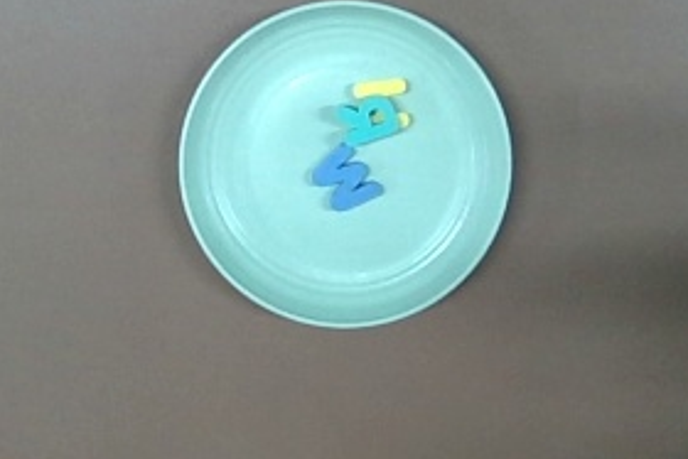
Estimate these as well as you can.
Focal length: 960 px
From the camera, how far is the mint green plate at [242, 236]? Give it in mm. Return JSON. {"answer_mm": 599}
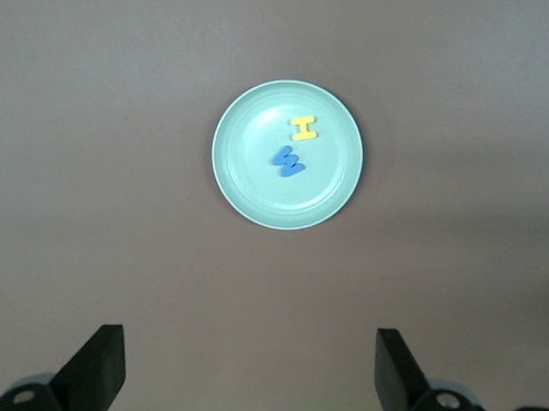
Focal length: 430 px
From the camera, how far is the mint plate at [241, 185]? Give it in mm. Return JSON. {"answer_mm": 594}
